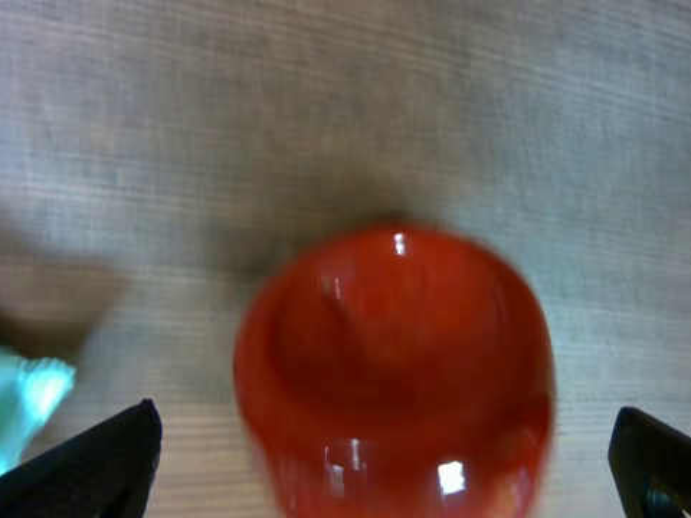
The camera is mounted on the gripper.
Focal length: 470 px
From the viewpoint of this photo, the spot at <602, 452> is 0.180m away.
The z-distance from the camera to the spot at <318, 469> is 0.104m.
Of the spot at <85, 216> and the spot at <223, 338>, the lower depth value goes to the spot at <85, 216>.
